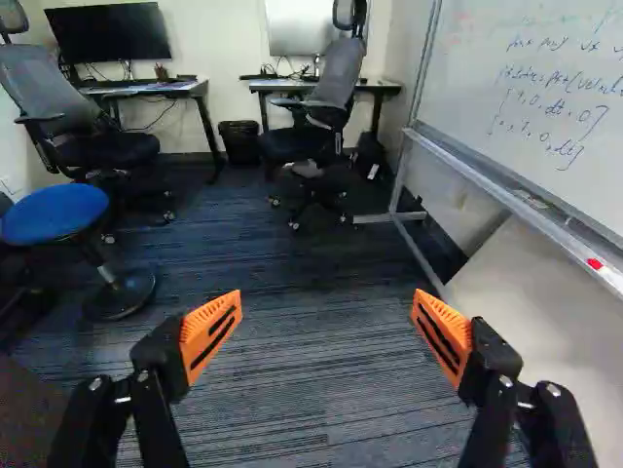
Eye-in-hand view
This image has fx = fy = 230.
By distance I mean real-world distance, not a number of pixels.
Work out how far the point at column 573, row 314 is from the point at column 200, row 250. No need to be exact. Answer in a sentence. The distance from the point at column 573, row 314 to the point at column 200, row 250 is 173 cm.
Does the point at column 490, row 115 lie farther from the camera than the point at column 200, row 250? Nope.
The point at column 408, row 304 — depth? No need to be exact. Answer in a sentence. The depth at the point at column 408, row 304 is 119 cm.
How much further from the camera does the point at column 423, row 280 appear to be than the point at column 512, row 172? No need to be exact. Answer in a sentence. Subtracting the depth of the point at column 512, row 172 from that of the point at column 423, row 280 gives 61 cm.
